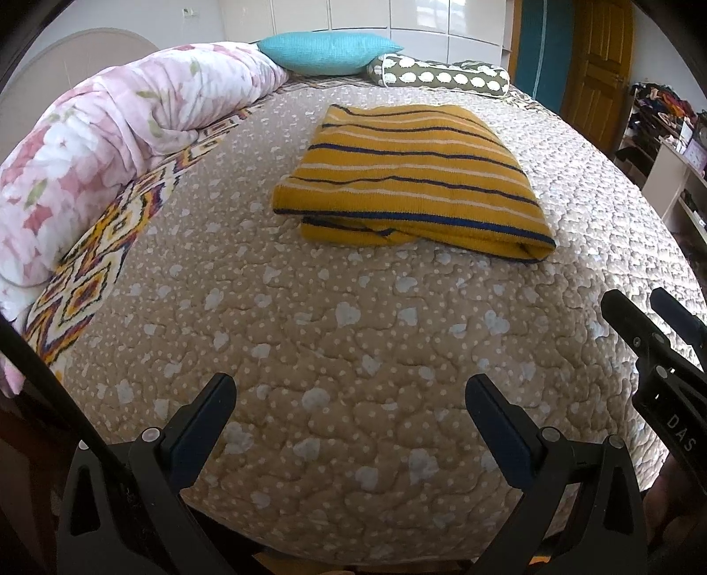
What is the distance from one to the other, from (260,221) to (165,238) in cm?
11.0

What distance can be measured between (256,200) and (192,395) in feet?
0.654

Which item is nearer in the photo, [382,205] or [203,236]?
[382,205]

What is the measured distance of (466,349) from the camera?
0.148m

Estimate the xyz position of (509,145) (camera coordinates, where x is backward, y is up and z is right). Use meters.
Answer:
(-0.330, 0.239, 0.251)

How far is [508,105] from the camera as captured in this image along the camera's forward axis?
518mm

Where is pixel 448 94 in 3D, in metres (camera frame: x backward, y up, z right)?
(-0.515, 0.509, 0.243)

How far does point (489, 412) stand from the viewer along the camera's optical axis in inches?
3.30

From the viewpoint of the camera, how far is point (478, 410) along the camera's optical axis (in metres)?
0.093

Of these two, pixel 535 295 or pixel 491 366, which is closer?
pixel 491 366

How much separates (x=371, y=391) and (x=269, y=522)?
9.2 cm

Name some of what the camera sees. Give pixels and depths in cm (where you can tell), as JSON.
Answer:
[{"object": "teal pillow", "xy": [327, 51]}, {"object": "green patterned bolster", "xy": [442, 74], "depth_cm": 54.0}, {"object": "rolled pink floral duvet", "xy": [102, 146]}, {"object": "beige quilted bedspread", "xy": [309, 335], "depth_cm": 15.8}]

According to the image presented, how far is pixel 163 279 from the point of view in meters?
0.194

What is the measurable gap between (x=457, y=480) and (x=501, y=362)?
7.3 centimetres

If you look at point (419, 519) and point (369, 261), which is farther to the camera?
point (369, 261)

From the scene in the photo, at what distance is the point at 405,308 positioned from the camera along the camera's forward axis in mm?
169

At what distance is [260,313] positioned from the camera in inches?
6.62

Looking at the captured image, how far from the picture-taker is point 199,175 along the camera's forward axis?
302mm
